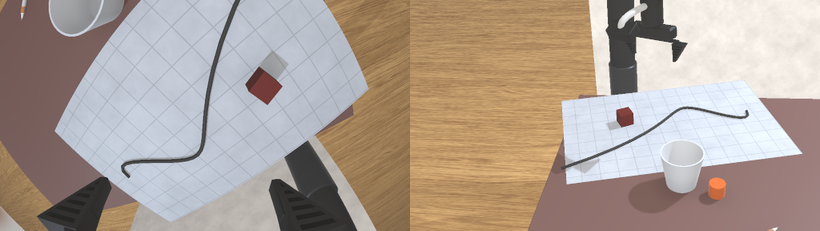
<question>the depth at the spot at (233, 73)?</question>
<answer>approximately 0.288 metres</answer>
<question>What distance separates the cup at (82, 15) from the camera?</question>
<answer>approximately 0.231 metres</answer>
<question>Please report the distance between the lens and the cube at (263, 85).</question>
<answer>approximately 0.258 metres</answer>
